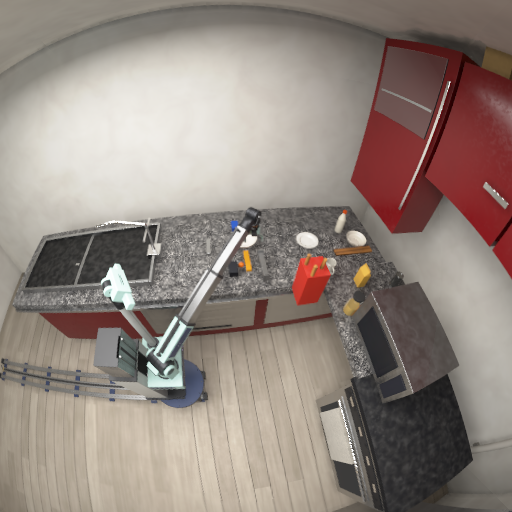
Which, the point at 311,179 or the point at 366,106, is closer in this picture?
the point at 366,106

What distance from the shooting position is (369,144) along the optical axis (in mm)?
1556

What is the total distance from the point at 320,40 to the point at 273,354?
2.818 metres

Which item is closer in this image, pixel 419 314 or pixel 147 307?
pixel 419 314

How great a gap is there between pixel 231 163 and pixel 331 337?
198.8 centimetres

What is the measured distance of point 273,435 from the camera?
1.604 metres

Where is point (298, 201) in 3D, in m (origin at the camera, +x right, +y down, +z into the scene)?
(0.471, -0.605, 2.540)

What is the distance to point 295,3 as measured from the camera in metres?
0.883

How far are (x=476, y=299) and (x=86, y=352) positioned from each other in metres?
3.684

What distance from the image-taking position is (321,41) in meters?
1.278

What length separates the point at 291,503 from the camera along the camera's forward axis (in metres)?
1.158

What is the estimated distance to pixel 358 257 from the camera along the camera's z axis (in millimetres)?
1766

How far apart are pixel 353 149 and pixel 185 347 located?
2609 mm

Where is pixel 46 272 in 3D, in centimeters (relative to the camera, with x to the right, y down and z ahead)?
(-178.9, 14.1, 145.0)

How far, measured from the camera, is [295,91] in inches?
63.76

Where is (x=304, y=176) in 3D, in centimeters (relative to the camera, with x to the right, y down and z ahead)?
(50.0, -81.9, 230.1)

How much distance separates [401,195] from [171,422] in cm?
253.7

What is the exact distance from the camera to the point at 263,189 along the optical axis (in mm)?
2350

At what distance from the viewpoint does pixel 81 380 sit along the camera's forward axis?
5.586 ft

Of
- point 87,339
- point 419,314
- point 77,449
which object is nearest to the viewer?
point 419,314

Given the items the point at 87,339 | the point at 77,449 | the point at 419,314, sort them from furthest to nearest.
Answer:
the point at 87,339 → the point at 77,449 → the point at 419,314

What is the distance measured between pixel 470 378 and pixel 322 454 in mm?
1445

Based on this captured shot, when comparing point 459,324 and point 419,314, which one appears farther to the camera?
point 459,324
